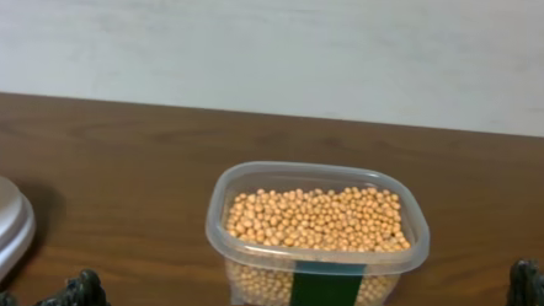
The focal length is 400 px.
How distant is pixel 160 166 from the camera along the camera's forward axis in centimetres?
47.3

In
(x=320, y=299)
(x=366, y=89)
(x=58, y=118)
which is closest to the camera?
(x=320, y=299)

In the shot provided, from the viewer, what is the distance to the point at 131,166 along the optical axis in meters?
0.470

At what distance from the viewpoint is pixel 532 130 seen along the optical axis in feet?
2.089

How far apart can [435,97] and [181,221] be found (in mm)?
437

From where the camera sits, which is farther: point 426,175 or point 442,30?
point 442,30

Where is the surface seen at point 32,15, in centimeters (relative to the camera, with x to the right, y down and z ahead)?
(-32.0, -18.5, 56.4)

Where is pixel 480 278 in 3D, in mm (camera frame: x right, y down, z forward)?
(185, 111, 336)

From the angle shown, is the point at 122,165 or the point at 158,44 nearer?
the point at 122,165

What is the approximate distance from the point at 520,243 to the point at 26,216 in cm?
45.4

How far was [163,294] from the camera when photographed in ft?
1.011

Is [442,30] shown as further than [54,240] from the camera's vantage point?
Yes

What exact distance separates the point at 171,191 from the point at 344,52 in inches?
12.62

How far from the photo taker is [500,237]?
0.389m

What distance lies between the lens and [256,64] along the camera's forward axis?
1.946 feet

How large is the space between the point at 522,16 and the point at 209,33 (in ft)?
1.467

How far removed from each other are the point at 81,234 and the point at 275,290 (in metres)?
0.194

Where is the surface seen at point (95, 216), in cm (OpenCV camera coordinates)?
(-16.6, 6.1, 38.6)

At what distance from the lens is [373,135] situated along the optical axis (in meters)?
0.584

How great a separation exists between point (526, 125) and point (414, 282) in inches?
17.81

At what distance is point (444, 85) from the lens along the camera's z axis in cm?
60.3

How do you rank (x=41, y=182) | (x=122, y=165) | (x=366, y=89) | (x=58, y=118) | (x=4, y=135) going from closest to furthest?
(x=41, y=182)
(x=122, y=165)
(x=4, y=135)
(x=58, y=118)
(x=366, y=89)

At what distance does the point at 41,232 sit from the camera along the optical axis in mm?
362
